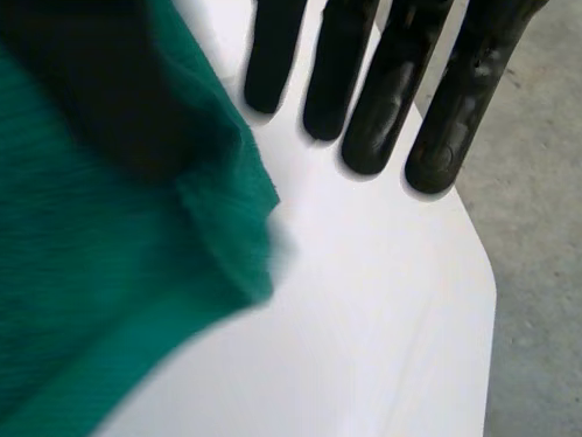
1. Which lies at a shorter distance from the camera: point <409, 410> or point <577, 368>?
Point <409, 410>, it seems.
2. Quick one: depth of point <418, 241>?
Looks like 40.2 cm.
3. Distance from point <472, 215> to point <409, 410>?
Best guess: 35.3 cm.
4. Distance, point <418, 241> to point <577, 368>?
Estimated: 38.6 cm.
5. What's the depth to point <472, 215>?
Around 59.0 cm.
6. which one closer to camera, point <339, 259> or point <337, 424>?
It's point <337, 424>.
